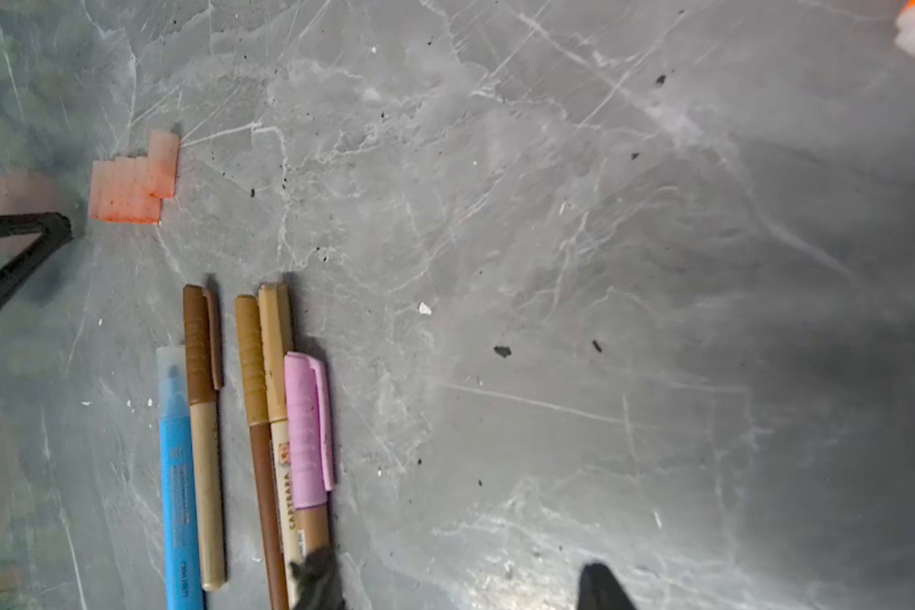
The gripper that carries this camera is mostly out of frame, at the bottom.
The gripper's remaining advance to be level with the blue pen at (186,603) is 11.1 centimetres.
The pink cap at (304,368) is located 15.3 centimetres from the end effector's fingertips.
In this image, the blue pen at (186,603) sits on the gripper's left.
In the eye-in-hand camera, the up/down gap between the gripper's aim and the blue pen at (186,603) is 16.3 centimetres down.
